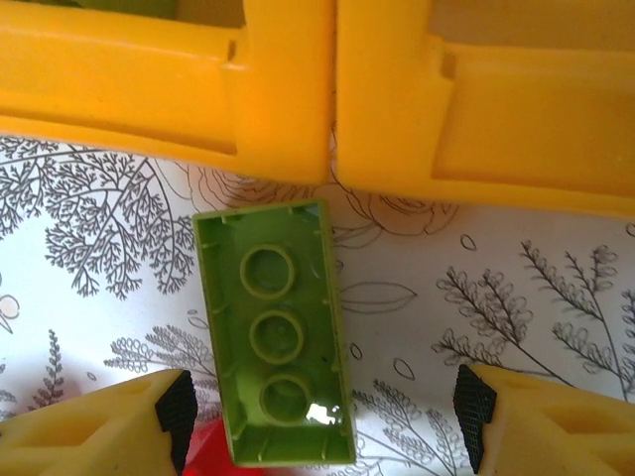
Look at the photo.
camera range to the spot at pixel (394, 306) ... 10 centimetres
the spot at pixel (53, 284) range from camera ... 11 centimetres
larger camera distance the spot at pixel (193, 23) or the spot at pixel (522, 195) ... The spot at pixel (193, 23)
more distant: the spot at pixel (228, 245) or the spot at pixel (130, 435) ... The spot at pixel (228, 245)
sensor-to-spot at pixel (84, 284) distance ... 11 centimetres
